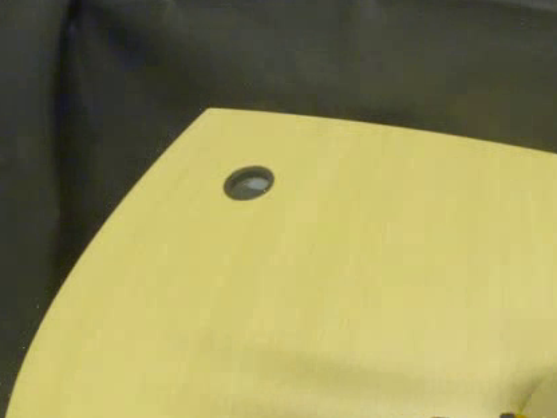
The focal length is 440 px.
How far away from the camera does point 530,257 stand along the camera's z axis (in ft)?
1.203

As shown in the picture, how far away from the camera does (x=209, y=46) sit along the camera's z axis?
677 millimetres

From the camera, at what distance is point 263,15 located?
611mm

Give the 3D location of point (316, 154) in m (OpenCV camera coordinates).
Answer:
(0.046, -0.078, 0.546)

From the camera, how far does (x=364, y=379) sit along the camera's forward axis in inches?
12.27

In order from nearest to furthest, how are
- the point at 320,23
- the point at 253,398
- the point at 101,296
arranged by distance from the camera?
the point at 253,398
the point at 101,296
the point at 320,23

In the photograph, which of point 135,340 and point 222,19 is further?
point 222,19

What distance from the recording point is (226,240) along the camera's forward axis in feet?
1.496

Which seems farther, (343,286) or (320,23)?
(320,23)

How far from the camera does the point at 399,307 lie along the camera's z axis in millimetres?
356

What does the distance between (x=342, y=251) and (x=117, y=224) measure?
284 mm

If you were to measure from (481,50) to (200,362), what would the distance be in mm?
553

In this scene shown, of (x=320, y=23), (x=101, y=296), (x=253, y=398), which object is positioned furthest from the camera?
(x=320, y=23)

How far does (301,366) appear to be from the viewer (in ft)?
1.091

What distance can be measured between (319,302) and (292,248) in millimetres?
76

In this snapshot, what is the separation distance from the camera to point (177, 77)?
73.7cm

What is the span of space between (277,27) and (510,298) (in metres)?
0.543

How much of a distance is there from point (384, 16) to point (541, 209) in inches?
14.77

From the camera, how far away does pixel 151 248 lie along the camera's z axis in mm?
468

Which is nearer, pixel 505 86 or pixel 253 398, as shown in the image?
pixel 253 398

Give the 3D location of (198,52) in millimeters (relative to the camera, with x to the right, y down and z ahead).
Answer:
(-160, -292, 692)

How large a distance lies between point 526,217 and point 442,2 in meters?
0.357

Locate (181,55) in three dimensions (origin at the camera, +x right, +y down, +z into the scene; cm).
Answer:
(-19.5, -29.5, 70.8)
